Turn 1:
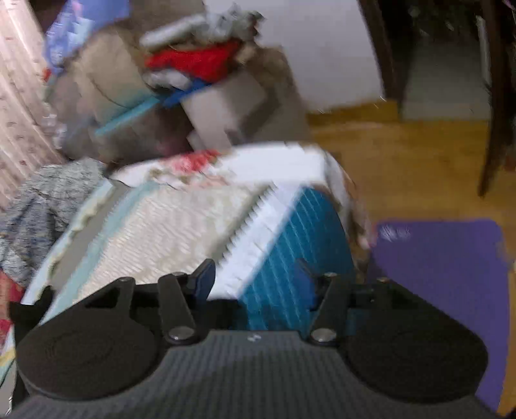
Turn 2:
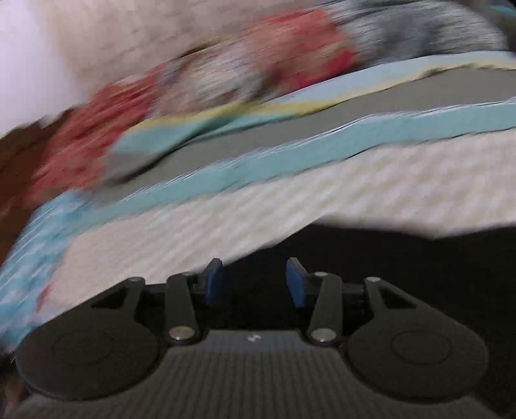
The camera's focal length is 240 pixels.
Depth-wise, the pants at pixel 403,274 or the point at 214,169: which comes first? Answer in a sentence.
The pants at pixel 403,274 sit closer.
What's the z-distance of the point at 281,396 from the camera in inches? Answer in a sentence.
It's 1.5 inches away.
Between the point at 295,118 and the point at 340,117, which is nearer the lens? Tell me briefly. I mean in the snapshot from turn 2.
Going with the point at 340,117.
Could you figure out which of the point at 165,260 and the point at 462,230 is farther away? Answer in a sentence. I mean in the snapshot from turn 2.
I'd go with the point at 165,260.
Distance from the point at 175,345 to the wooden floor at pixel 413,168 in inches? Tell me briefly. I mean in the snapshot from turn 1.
About 45.3 inches apart.
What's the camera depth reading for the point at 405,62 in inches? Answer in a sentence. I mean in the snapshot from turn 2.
Its depth is about 14.4 inches.
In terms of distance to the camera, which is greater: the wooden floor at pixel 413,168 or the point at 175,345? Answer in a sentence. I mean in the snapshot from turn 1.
The wooden floor at pixel 413,168 is further away.
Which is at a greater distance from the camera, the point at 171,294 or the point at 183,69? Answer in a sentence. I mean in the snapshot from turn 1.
The point at 183,69 sits farther back.
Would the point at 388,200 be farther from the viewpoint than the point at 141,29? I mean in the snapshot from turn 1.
Yep
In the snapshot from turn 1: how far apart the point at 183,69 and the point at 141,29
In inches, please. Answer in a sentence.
It's about 6.0 inches.
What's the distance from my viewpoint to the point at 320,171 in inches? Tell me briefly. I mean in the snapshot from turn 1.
11.0 inches, roughly.
